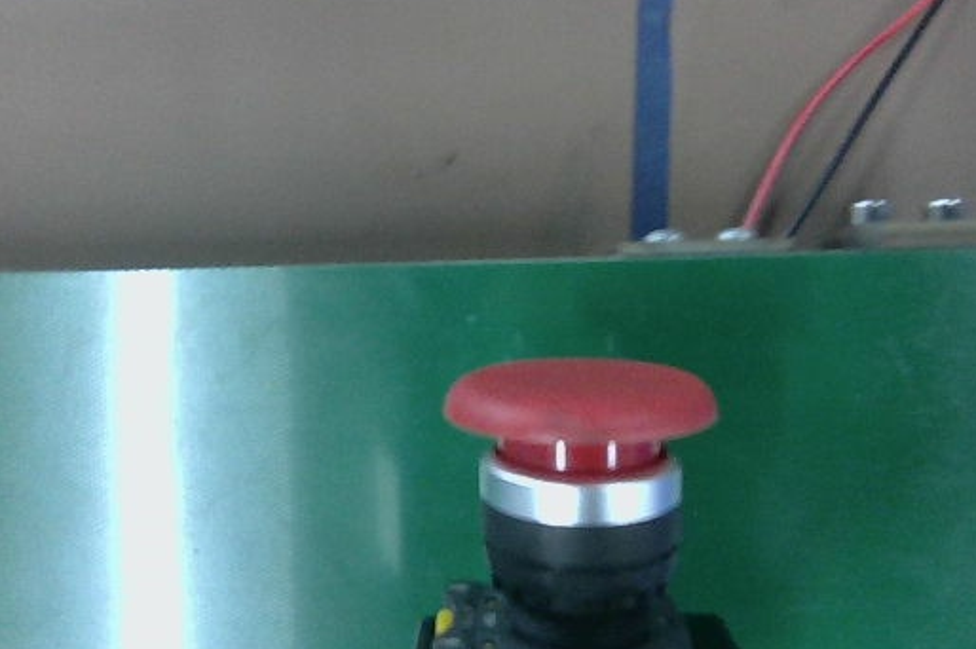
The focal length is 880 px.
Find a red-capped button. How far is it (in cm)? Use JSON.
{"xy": [563, 416], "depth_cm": 13.3}
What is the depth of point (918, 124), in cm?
24.0
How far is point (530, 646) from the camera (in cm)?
13.4
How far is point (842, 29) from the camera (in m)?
0.239
